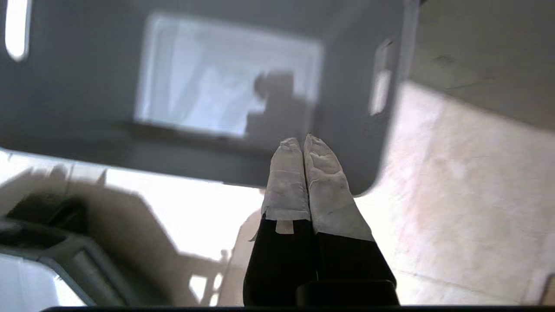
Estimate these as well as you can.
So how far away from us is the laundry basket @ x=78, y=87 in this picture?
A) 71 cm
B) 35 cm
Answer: B
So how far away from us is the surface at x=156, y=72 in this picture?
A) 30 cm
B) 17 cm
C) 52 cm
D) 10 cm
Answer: C
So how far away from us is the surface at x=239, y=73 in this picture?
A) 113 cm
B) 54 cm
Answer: B
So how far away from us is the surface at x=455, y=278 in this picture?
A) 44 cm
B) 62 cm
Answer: B
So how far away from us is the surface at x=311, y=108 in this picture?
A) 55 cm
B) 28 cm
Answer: A
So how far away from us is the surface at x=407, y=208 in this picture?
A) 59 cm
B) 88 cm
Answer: A
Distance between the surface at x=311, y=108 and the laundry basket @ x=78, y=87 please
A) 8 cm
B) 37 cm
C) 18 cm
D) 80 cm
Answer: B
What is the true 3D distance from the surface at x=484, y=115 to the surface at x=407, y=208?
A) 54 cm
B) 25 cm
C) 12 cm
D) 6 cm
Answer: B
